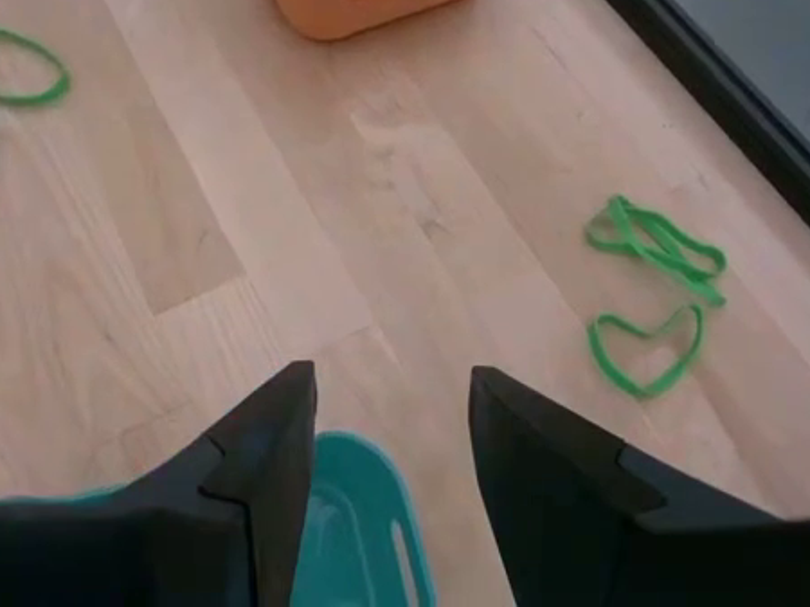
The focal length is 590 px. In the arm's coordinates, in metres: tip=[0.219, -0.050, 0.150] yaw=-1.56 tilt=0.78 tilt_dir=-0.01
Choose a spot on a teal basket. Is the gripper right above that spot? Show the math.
Teal basket: at (362, 568)
Going straight down, the gripper lands at: (366, 457)
Offset right in the image ~ 0.001 m
Offset up in the image ~ -0.036 m
Image right, in the arm's axes = (cos(yaw), sin(yaw)) = (cos(-1.56), sin(-1.56)) = (0.011, -1.000)
Image up, in the arm's axes = (-sin(yaw), cos(yaw)) = (1.000, 0.011)
Move = offset right * image right + offset up * image up = 0.001 * (0.011, -1.000) + (-0.036) * (1.000, 0.011) = (-0.036, -0.001) m
Goal = tip + move = (0.219, -0.050) + (-0.036, -0.001) = (0.183, -0.051) m
Distance to move = sqrt((-0.036)**2 + (-0.001)**2) = 0.036 m
Lined up (within 0.02 m)? 0.036 >= 0.02, so no
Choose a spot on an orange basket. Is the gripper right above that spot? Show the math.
Orange basket: at (330, 11)
Going straight down, the gripper lands at: (366, 457)
Offset right in the image ~ -0.016 m
Offset up in the image ~ 0.241 m
Image right, in the arm's axes = (cos(yaw), sin(yaw)) = (cos(-1.56), sin(-1.56)) = (0.011, -1.000)
Image up, in the arm's axes = (-sin(yaw), cos(yaw)) = (1.000, 0.011)
Move = offset right * image right + offset up * image up = -0.016 * (0.011, -1.000) + 0.241 * (1.000, 0.011) = (0.241, 0.019) m
Goal = tip + move = (0.219, -0.050) + (0.241, 0.019) = (0.460, -0.031) m
Distance to move = sqrt(0.241**2 + 0.019**2) = 0.242 m
Lined up (within 0.02 m)? 0.242 >= 0.02, so no
